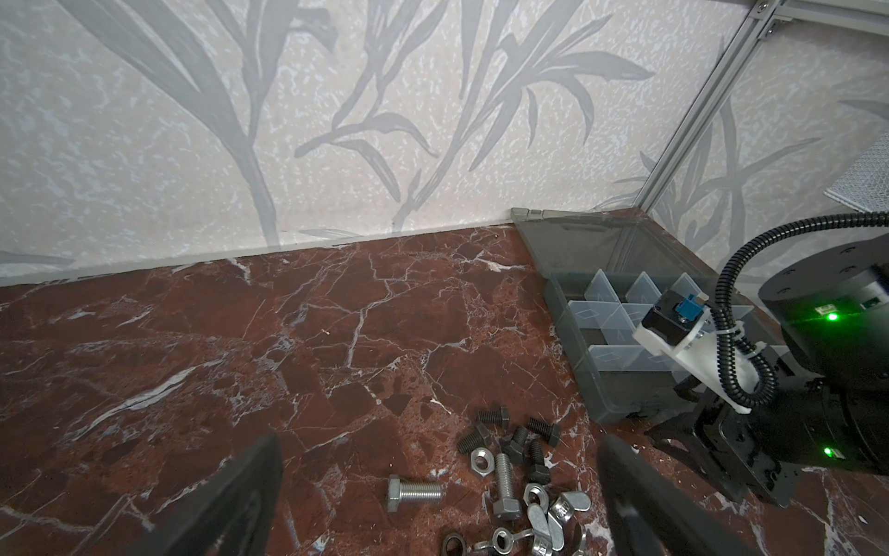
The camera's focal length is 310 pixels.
Prompt: Where in 3D space is the small dark metal screws, relative to the camera? Use the camera axes x forward, y right, z down and give the answer in cm.
Response: [34.9, 5.7, 14.6]

Prompt: In cm, what are the coordinates of the long silver hex-head bolt in a camera-aligned frame (x forward, y right, z down) whose origin is the gripper's fingertip point?
Response: [19.3, -2.6, 13.4]

